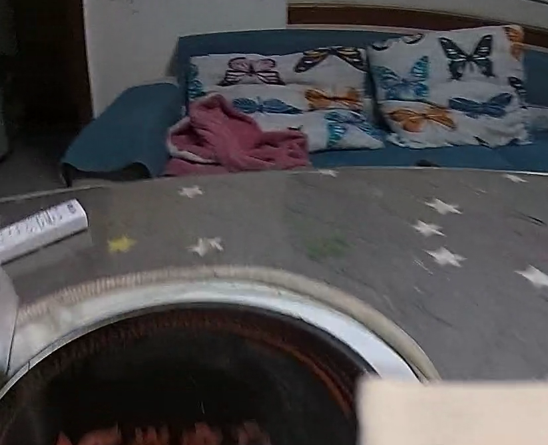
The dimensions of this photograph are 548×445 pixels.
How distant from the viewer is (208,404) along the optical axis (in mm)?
237

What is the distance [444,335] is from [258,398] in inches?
4.55

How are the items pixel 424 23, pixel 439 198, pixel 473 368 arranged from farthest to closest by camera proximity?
pixel 424 23 → pixel 439 198 → pixel 473 368

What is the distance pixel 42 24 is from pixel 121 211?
3.465 metres

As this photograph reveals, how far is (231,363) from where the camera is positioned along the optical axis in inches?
10.41

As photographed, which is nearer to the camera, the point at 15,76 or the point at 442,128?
the point at 442,128

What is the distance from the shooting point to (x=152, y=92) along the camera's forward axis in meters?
1.543

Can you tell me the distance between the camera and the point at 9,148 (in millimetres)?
3062

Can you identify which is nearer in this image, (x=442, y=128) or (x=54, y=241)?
(x=54, y=241)

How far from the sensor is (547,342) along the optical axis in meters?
0.259

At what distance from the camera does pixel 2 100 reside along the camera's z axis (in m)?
2.954

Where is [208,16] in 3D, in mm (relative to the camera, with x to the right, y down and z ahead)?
(-274, -812, 1801)

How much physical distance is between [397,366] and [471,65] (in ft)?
5.594

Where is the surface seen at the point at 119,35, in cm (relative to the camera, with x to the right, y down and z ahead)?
(-61.8, -76.0, 179.9)

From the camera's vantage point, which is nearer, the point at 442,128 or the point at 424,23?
the point at 442,128

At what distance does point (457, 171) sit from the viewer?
0.507 metres

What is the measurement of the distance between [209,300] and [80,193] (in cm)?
25.8

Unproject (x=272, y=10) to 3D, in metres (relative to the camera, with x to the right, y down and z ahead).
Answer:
(-0.034, -0.841, 1.822)

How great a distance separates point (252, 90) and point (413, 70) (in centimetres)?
57.2

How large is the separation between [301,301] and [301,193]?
0.546 ft

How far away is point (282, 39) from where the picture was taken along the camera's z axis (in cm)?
172.5

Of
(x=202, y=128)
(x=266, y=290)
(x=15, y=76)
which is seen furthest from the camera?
(x=15, y=76)

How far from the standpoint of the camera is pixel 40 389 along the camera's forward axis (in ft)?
0.828
